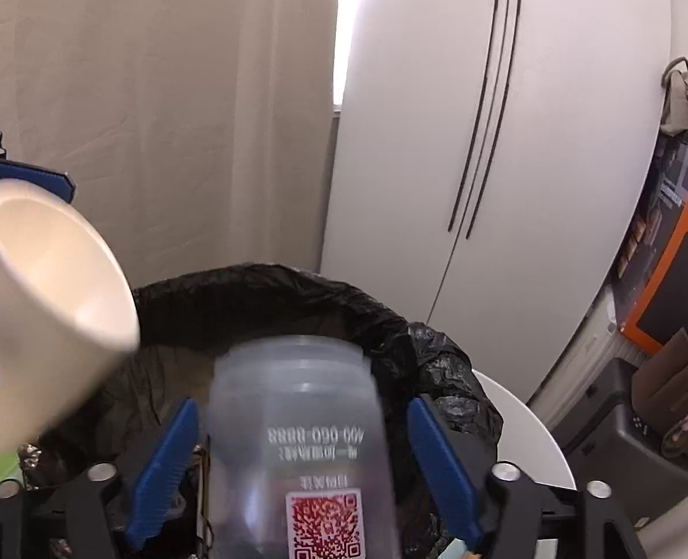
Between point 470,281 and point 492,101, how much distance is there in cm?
58.2

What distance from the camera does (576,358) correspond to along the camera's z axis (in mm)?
920

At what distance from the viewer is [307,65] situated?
908 millimetres

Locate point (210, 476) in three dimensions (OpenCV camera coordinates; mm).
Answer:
(-41, 62, 94)

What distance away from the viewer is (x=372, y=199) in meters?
1.23

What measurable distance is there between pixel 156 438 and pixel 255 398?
0.103 feet

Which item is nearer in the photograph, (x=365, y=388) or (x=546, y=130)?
(x=365, y=388)

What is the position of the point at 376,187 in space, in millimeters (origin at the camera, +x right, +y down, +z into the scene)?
(114, -318, 1197)

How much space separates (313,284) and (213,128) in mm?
677

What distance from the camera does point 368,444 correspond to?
0.10 metres

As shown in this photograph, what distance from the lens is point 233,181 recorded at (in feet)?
2.90

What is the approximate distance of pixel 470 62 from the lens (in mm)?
841

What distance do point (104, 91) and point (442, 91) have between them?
87.8 centimetres

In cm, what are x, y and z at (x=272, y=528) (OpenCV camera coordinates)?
(-1.7, 6.6, 7.7)

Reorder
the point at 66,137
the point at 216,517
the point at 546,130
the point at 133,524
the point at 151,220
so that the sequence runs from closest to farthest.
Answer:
the point at 133,524
the point at 216,517
the point at 66,137
the point at 151,220
the point at 546,130

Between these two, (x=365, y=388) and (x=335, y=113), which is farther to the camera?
(x=335, y=113)

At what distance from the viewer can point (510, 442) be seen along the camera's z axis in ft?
1.04

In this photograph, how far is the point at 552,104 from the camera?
77.1cm

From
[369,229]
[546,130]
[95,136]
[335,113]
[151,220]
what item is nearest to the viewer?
[95,136]

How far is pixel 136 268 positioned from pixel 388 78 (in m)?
0.92

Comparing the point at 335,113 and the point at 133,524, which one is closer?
the point at 133,524

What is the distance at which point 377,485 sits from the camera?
0.09m

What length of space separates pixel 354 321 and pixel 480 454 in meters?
0.17
